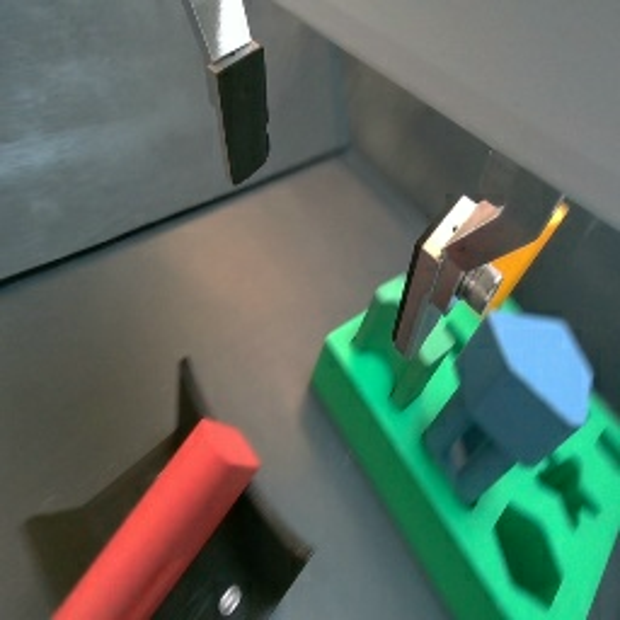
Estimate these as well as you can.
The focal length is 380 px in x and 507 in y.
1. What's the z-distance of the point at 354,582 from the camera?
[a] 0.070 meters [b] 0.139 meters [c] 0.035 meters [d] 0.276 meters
[d]
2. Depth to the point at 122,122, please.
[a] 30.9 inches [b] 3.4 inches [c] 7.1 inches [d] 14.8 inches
[d]
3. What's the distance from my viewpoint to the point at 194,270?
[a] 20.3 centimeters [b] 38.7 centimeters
[b]
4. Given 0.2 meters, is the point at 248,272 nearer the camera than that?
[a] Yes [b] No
[b]
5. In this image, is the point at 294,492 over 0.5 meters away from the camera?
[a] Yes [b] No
[b]
